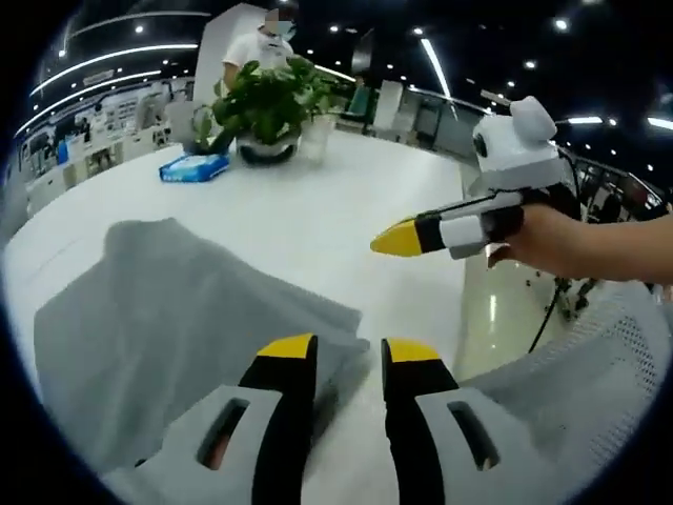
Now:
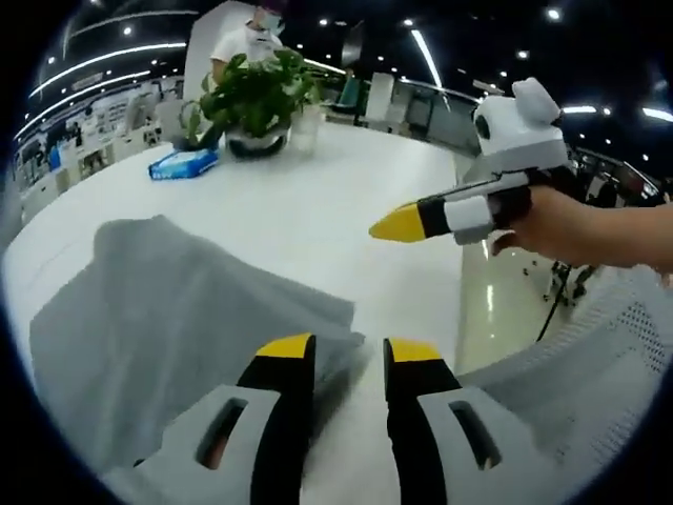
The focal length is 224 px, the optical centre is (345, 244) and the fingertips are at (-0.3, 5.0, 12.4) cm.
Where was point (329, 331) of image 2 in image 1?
[335, 337]
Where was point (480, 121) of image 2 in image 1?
[478, 139]
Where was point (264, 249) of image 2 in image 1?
[273, 256]
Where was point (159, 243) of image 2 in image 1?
[168, 245]
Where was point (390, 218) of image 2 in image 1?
[390, 233]
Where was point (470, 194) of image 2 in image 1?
[465, 212]
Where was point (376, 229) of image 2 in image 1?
[377, 244]
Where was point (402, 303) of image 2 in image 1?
[403, 311]
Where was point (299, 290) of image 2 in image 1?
[306, 297]
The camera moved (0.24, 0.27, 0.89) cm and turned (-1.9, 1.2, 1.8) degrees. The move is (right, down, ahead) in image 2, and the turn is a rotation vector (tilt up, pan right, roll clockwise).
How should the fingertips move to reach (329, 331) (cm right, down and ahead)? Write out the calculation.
Same point in image 1: (335, 337)
Lens distortion: small
Without the rotation = (335, 337) rotated by (1.9, -1.2, -1.8) degrees = (333, 329)
Parallax in x = 333 - 329 = 4 px, too small to triangulate
Estimated depth ≈ 16.6 cm
Right of the camera ≈ -1.3 cm
Down from the camera ≈ 6.9 cm
Offset = (right, down, depth) - fingertips = (-1.3, 6.9, 16.6) - (-0.3, 5.0, 12.4) = (-1.0, 1.9, 4.2) cm
If I closed now, would that point be between the fingertips? no
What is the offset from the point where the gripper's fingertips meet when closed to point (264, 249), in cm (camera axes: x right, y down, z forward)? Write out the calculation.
Same point in image 1: (273, 256)
Lens distortion: small
Without the rotation = (273, 256) rotated by (1.9, -1.2, -1.8) degrees = (268, 251)
Parallax in x = 268 - 264 = 4 px, too small to triangulate
Estimated depth ≈ 23.6 cm
Right of the camera ≈ -9.0 cm
Down from the camera ≈ 0.6 cm
Offset = (right, down, depth) - fingertips = (-9.0, 0.6, 23.6) - (-0.3, 5.0, 12.4) = (-8.7, -4.4, 11.2) cm
If I closed now, would that point be between the fingertips? no
